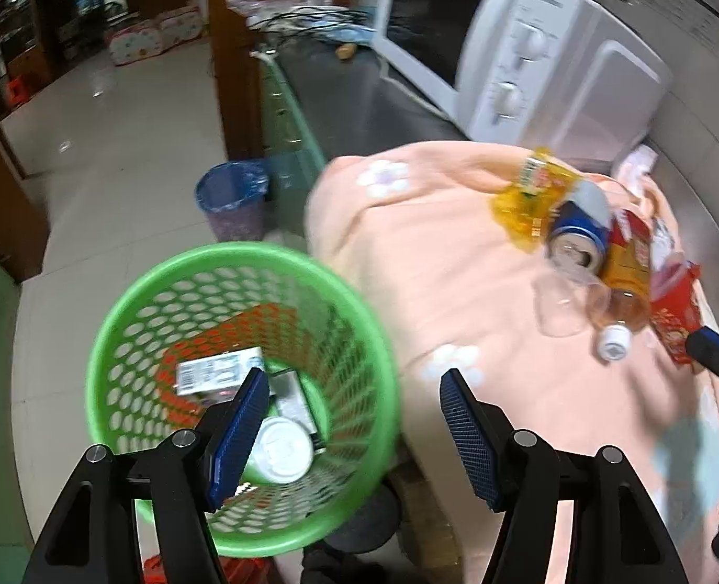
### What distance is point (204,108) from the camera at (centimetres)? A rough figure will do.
164 centimetres.

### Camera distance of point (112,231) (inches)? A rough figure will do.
43 inches.

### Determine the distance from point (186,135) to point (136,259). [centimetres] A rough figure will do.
87 centimetres.

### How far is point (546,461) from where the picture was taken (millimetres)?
63 millimetres.

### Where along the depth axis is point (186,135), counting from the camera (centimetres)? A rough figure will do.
147 centimetres.

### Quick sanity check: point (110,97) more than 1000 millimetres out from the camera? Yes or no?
Yes.

